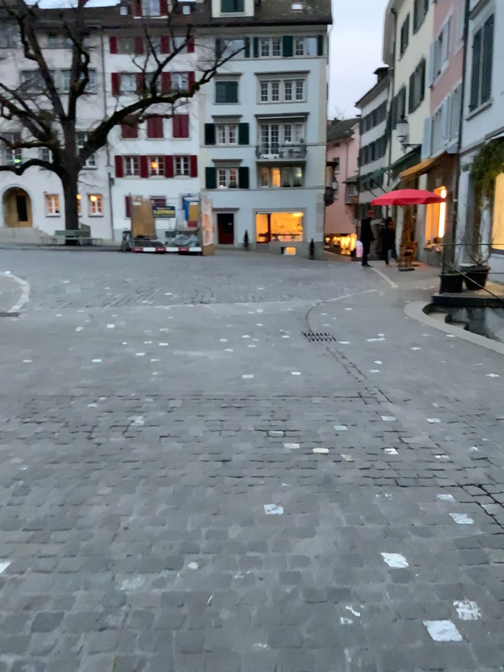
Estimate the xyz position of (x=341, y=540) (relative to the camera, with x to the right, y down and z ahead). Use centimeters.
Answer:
(39, 92, 242)

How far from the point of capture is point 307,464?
3215 millimetres

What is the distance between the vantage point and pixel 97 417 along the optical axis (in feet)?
12.8

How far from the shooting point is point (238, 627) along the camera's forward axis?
6.14ft

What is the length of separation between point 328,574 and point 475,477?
131 centimetres

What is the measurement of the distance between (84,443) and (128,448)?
0.98 ft

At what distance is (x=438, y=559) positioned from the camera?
2297mm

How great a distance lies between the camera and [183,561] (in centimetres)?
223

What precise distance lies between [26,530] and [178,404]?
187 cm

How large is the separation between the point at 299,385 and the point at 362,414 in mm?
806

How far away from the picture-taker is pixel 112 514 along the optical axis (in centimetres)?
258

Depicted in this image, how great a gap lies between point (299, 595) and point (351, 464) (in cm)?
127

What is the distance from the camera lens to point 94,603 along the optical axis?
6.41 feet

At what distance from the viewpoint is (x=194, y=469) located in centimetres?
310

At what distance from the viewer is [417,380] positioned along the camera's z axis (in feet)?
16.2

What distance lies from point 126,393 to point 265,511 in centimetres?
211

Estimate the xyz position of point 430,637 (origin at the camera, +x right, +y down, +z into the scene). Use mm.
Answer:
(594, 1023, 1848)

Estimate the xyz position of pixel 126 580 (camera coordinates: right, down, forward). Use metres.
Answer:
(-0.47, 0.94, 2.10)
